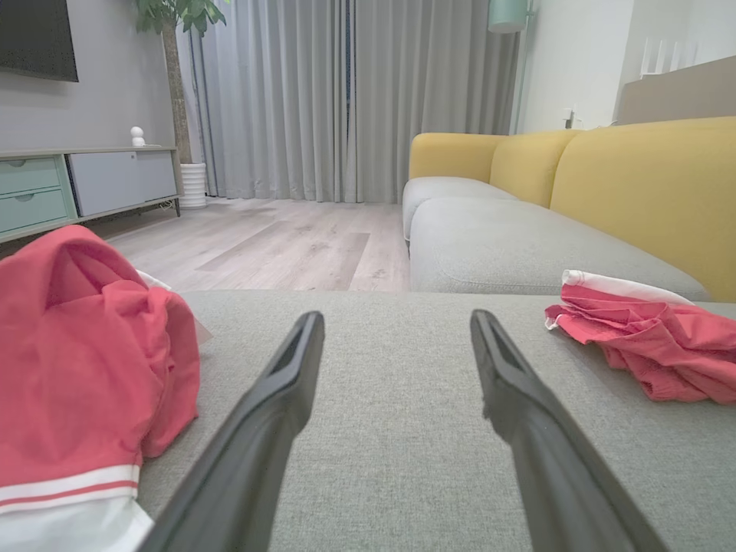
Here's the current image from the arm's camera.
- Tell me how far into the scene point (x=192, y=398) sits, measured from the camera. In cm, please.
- about 27.0 cm
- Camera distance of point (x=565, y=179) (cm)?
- about 151.5 cm
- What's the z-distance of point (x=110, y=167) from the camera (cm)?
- about 219.6 cm
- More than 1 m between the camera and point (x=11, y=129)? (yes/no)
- yes
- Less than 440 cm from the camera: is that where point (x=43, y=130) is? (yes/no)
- yes
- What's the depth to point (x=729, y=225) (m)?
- about 0.689 m
